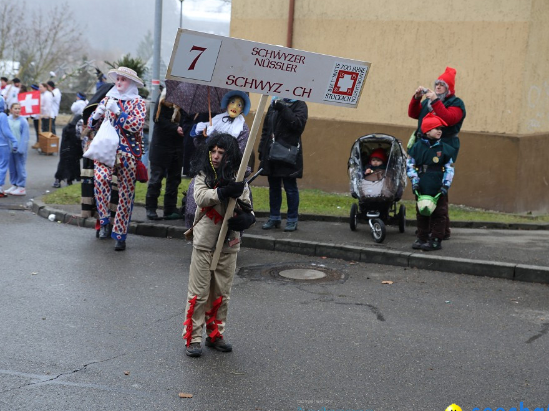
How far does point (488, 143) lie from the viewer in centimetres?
1232

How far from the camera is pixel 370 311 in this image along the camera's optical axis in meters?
7.00

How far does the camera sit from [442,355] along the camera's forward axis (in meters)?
5.84

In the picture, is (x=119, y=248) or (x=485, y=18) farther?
(x=485, y=18)

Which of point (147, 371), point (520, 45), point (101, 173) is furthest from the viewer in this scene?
point (520, 45)

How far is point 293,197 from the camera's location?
10.4 m

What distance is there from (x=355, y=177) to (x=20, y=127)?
6.84 m

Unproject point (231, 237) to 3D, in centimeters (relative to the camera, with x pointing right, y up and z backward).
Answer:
(-34, -25, -584)

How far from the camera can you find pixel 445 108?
9000 millimetres

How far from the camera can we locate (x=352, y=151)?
10.2 meters

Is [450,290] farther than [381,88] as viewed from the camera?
No

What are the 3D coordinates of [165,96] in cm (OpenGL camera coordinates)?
(-155, 156, -1070)

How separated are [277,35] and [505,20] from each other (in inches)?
166

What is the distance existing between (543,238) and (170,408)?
715 centimetres

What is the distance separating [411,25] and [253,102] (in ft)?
11.0

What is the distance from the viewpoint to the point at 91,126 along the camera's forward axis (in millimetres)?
9631

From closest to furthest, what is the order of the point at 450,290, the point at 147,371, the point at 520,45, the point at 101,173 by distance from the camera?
the point at 147,371 → the point at 450,290 → the point at 101,173 → the point at 520,45

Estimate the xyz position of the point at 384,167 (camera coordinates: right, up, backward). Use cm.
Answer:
(145, 50, -1002)

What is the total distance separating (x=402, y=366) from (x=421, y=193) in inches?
156

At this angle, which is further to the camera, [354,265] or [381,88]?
[381,88]

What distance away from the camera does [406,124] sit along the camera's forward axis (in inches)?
516

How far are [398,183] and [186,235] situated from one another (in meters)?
4.42

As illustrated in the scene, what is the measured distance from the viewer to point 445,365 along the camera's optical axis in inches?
221
